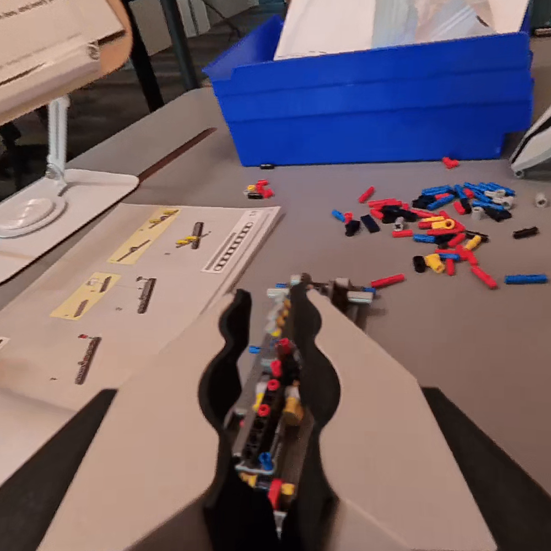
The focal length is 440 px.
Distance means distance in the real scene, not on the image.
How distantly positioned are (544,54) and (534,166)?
12.37 inches

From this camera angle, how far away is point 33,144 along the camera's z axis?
2498mm

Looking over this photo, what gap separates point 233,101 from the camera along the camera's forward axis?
18.79 inches

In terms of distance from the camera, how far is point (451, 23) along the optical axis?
42.3 centimetres

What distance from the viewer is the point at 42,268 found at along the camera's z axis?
1.422 ft

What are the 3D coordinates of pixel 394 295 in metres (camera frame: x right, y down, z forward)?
(0.082, 0.017, 0.308)

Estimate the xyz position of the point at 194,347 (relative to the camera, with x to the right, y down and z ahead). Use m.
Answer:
(-0.020, 0.019, 0.107)

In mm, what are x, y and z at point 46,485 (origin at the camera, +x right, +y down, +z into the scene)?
(-38, 35, 69)

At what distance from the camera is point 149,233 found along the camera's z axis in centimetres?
44.2

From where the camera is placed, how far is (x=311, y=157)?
493 mm

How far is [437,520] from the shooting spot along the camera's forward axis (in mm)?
63

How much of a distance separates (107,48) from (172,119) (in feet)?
0.796

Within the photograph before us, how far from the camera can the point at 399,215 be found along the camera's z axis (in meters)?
0.380

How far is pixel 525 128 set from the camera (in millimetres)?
405
